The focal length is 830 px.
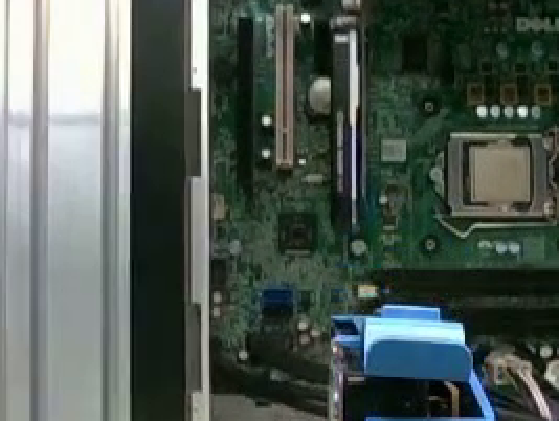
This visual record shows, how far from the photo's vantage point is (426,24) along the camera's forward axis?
453 mm

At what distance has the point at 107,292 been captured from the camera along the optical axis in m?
0.461

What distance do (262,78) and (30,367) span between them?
0.666ft

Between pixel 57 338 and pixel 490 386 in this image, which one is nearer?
pixel 490 386

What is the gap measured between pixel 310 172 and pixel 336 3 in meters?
0.093

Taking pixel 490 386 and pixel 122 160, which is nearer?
pixel 490 386

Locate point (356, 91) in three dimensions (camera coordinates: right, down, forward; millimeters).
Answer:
(36, -54, 380)

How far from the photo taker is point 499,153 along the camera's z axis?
0.438m

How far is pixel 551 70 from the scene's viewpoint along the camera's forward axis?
0.446 meters

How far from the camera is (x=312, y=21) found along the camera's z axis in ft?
1.485

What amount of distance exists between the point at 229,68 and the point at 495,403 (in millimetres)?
223

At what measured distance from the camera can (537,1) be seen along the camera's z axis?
0.453m

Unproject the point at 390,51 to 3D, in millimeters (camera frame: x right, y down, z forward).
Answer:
(61, -86, 452)

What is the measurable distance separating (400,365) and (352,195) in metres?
0.253

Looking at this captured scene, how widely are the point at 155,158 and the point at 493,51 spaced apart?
0.761ft

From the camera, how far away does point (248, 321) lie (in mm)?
440

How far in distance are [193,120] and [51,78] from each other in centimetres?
20.5

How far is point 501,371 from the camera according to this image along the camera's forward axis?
41.0cm

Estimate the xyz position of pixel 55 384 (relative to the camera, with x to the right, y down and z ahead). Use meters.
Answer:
(-0.122, 0.096, 0.460)

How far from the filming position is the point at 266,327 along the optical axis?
1.435 feet
